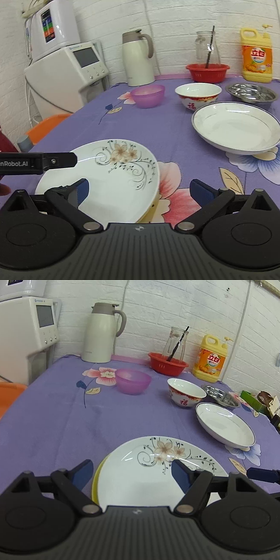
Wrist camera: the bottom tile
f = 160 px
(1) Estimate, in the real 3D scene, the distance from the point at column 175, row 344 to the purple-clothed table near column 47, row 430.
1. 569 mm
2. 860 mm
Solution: 1. 569 mm
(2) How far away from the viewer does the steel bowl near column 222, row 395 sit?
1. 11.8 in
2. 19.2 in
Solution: 2. 19.2 in
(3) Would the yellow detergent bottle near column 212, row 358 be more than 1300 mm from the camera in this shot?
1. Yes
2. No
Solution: 2. No
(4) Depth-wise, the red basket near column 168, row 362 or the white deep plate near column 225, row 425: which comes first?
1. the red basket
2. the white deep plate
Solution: 2. the white deep plate
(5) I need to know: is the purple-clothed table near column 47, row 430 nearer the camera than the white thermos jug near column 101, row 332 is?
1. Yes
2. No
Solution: 1. Yes
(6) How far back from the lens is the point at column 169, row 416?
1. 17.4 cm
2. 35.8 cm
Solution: 2. 35.8 cm
